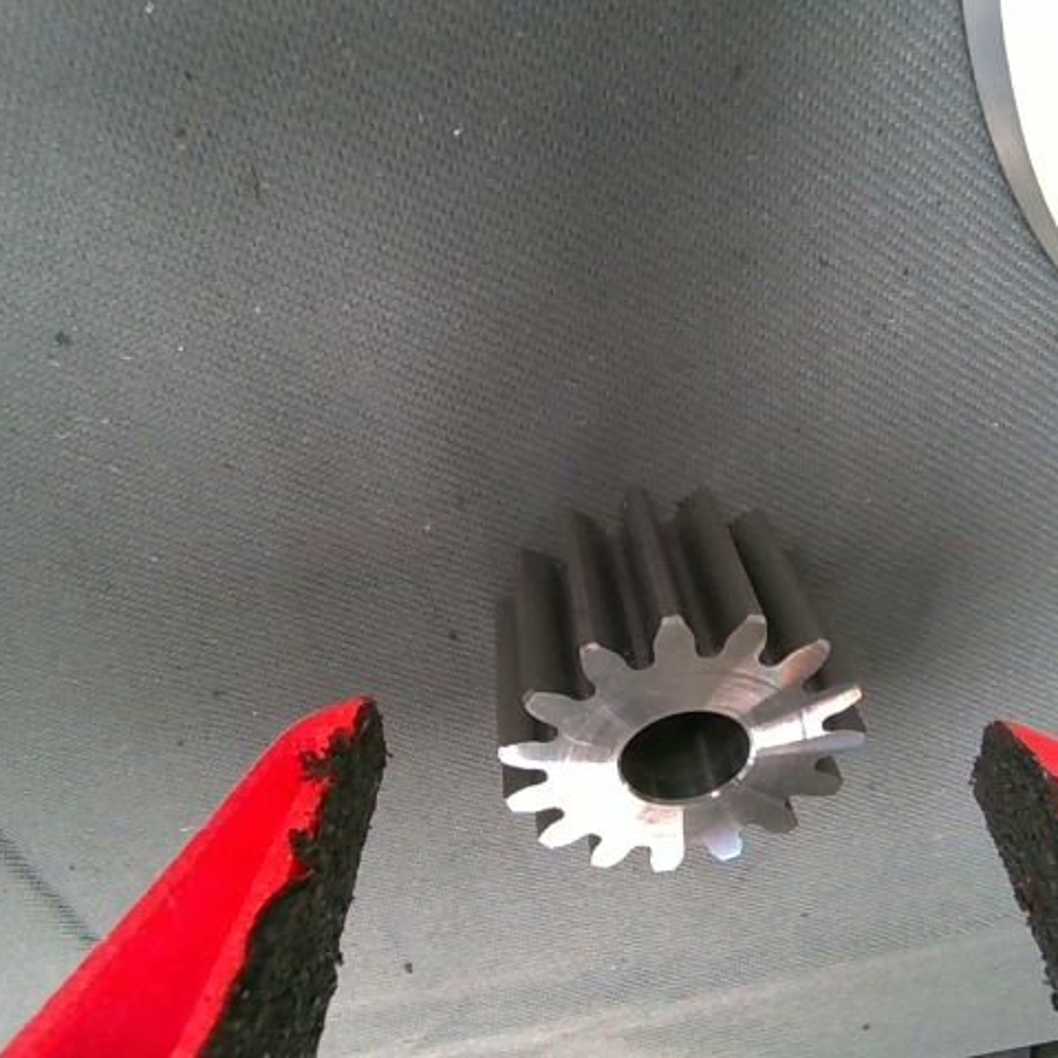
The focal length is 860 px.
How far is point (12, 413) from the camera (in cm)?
9.0
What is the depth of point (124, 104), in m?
0.075
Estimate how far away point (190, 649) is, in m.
0.110
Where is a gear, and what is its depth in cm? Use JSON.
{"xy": [668, 706], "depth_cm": 9.0}
